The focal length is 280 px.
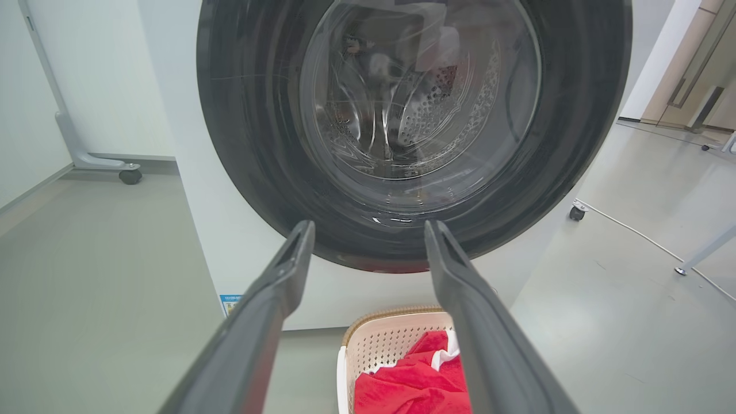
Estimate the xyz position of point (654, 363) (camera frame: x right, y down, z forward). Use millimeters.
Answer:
(733, 369, 671)

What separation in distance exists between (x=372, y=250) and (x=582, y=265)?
90.6cm

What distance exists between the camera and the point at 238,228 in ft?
1.415

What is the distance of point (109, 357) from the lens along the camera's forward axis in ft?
1.573

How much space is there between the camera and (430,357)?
0.485 meters

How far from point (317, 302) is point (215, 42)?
0.443 meters

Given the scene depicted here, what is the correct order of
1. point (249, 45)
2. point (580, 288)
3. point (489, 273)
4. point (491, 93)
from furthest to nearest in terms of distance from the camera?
point (580, 288)
point (489, 273)
point (491, 93)
point (249, 45)

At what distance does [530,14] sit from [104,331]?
2.778 feet

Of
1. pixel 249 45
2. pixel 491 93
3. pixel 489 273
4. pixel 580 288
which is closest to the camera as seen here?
pixel 249 45

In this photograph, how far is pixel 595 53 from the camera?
1.001 ft

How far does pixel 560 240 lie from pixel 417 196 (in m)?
0.899

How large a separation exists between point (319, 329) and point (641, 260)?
48.20 inches

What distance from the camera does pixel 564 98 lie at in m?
0.344

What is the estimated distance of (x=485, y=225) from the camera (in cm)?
43.9

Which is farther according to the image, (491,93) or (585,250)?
(585,250)

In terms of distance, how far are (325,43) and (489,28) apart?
7.53 inches

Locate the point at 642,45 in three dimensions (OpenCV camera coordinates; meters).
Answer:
(0.333, -0.213, 0.317)

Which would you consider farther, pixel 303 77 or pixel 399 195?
pixel 399 195

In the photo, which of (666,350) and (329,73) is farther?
(666,350)

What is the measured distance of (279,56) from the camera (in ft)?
0.969

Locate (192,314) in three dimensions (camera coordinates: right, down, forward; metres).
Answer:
(-0.372, 0.200, 0.579)

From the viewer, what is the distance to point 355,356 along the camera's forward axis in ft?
1.576

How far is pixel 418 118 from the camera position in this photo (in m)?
0.407
